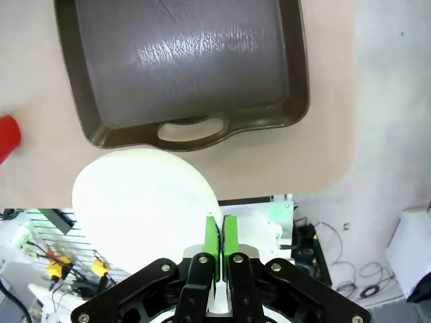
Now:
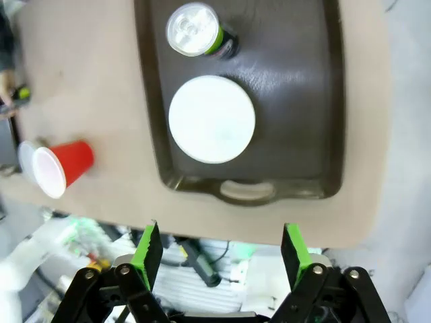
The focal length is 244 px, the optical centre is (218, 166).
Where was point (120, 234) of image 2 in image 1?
[71, 224]
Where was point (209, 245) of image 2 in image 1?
hidden
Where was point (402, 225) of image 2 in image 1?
[370, 173]
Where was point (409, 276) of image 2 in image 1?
[386, 225]
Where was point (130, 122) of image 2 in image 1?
[48, 79]
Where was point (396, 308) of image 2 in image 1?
[377, 258]
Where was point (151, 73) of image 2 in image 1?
[64, 13]
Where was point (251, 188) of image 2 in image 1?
[196, 128]
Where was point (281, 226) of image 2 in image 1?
[242, 172]
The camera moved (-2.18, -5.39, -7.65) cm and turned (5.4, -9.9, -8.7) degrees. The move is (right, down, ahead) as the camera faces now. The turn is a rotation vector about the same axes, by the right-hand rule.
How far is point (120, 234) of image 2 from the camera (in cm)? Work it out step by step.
Same point in image 1: (71, 224)
Lens distortion: too large to triangulate
Depth by eye ≈ 74.9 cm
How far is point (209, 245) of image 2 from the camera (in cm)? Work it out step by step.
Same point in image 1: hidden, so can't triangulate
Depth by eye ≈ 65.7 cm
